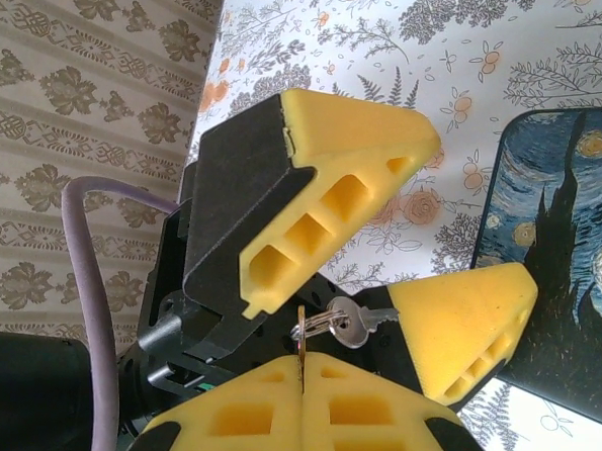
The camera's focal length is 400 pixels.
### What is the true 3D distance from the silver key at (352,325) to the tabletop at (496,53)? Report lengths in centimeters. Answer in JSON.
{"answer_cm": 23.4}

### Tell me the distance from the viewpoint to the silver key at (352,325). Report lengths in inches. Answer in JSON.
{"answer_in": 6.9}

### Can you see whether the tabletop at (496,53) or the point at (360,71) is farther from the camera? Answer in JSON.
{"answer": "point at (360,71)"}

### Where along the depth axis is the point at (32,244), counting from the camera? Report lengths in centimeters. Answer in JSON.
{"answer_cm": 54.8}

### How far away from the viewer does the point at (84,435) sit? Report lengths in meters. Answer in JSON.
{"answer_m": 0.141}

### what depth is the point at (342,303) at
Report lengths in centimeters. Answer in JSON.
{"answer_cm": 18.0}

